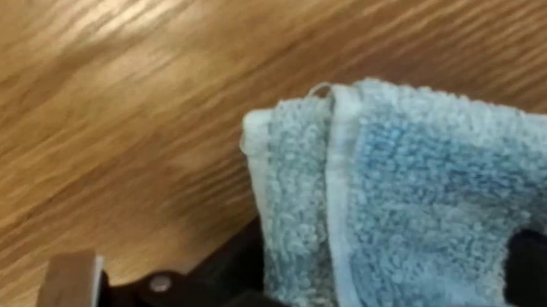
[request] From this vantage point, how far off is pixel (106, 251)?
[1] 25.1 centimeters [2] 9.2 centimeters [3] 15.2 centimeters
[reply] 3
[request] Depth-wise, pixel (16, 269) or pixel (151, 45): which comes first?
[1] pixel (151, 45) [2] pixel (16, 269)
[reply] 1
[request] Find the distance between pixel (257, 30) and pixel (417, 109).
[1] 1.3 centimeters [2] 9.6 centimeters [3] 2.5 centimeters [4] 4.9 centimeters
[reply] 4
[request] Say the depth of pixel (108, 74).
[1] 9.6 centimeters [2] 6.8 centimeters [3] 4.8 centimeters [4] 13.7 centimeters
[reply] 4
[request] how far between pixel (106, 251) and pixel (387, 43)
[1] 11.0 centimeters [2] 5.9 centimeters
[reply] 1
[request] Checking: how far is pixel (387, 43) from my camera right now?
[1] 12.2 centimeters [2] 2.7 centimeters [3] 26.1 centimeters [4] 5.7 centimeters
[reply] 1
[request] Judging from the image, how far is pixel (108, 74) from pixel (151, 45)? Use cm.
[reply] 1.6 centimeters.
